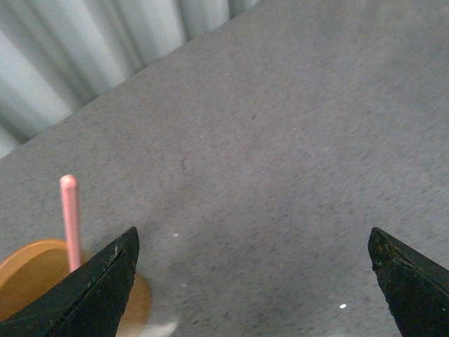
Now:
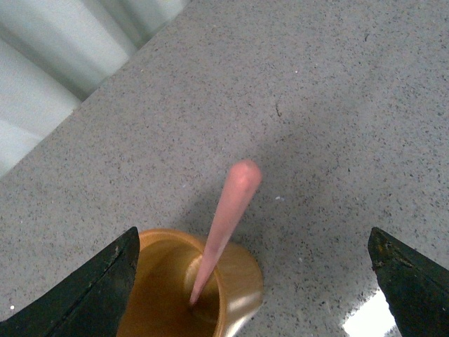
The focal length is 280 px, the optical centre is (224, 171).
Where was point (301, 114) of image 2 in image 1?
[200, 169]
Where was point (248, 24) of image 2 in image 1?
[171, 99]
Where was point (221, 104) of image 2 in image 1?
[140, 157]
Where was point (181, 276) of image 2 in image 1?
hidden
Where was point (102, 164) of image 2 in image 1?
[27, 199]
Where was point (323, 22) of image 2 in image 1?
[225, 104]
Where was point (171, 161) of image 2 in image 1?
[91, 200]
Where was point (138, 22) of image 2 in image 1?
[85, 85]
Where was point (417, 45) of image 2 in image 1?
[285, 127]
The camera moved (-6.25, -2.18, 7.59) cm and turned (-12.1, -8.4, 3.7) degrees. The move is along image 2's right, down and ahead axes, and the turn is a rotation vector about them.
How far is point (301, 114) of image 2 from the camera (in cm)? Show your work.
Same point in image 1: (200, 169)
Lens distortion: small
With the camera's turn undone = (200, 169) rotated by (12.1, 8.4, -3.7) degrees = (239, 109)
Parallax in x = 239 − 301 = -62 px
Pixels from centre = 239 − 224 = 15 px
Depth = (focal length × move right − pixels from centre × move ahead) / parallax = (280 × (-6.25) − 15 × 7.59) / (-62) = (-1750 − 113.85) / (-62) = -1863.85 / (-62) = 30.1 cm
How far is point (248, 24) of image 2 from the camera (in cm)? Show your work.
Same point in image 1: (171, 99)
Lens distortion: small
With the camera's turn undone = (171, 99) rotated by (12.1, 8.4, -3.7) degrees = (203, 36)
Parallax in x = 203 − 248 = -45 px
Pixels from centre = 203 − 224 = -21 px
Depth = (focal length × move right − pixels from centre × move ahead) / parallax = (280 × (-6.25) − (-21) × 7.59) / (-45) = (-1750 − (-159.39)) / (-45) = -1590.61 / (-45) = 35.3 cm
